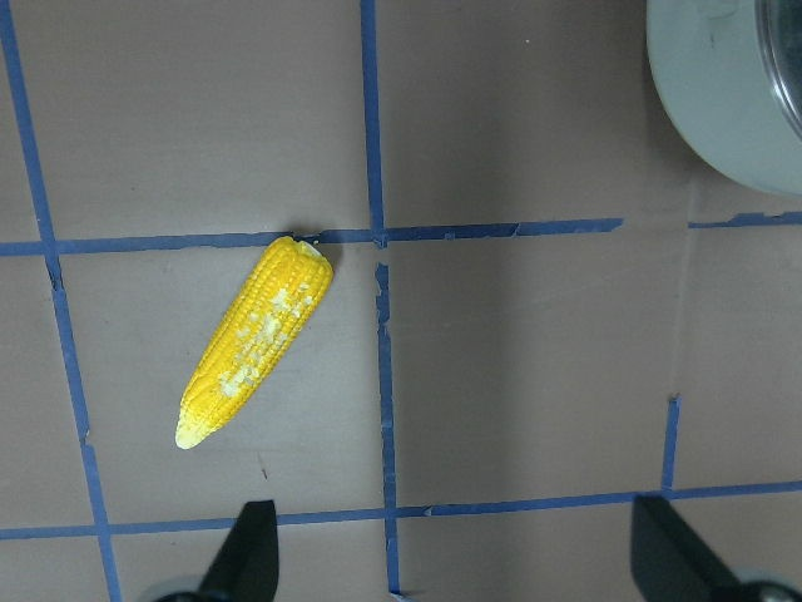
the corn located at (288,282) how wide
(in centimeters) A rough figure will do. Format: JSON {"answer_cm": 5}
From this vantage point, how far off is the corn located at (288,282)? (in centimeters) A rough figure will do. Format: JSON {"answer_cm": 39}
